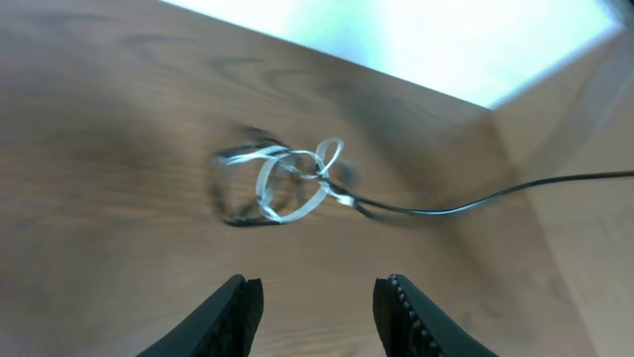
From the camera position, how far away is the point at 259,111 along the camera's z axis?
499 mm

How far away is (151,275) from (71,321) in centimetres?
7.2

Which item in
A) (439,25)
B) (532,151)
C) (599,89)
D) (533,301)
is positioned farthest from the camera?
(532,151)

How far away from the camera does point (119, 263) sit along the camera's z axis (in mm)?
321

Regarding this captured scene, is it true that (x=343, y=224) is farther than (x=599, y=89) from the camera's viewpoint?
No

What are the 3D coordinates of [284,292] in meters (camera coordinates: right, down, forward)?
(-0.044, 0.142, 0.406)

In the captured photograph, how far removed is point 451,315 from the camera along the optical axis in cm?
55.7

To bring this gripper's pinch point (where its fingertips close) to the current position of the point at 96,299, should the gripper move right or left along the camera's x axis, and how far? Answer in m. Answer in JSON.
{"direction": "left", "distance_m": 0.208}

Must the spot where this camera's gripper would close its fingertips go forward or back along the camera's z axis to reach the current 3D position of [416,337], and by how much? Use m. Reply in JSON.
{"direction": "back", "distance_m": 0.024}

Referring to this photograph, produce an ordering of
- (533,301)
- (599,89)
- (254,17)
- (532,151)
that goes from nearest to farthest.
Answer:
(254,17) → (533,301) → (599,89) → (532,151)

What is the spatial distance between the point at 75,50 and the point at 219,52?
0.187 m

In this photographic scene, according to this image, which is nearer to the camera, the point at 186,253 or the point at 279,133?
the point at 186,253

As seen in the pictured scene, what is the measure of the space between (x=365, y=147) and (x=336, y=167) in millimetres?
94

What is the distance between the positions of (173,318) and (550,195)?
97.8 cm

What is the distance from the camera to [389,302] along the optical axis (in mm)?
93

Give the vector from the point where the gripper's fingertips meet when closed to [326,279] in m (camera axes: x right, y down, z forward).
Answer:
(0.010, 0.105, 0.351)

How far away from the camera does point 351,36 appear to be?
62.8 cm

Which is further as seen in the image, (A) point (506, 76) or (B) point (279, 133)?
(A) point (506, 76)

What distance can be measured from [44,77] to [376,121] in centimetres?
52.3

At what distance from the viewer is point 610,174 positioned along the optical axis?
0.786 m

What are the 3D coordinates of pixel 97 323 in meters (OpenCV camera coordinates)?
(-0.204, 0.133, 0.292)

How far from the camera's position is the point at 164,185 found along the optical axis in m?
0.375

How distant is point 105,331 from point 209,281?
0.103m

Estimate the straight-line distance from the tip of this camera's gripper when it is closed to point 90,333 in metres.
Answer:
0.300

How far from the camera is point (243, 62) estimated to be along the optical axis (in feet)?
1.709

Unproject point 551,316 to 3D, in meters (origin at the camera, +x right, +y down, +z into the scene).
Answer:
(0.538, 0.320, 0.740)

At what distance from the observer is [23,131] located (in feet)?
1.049
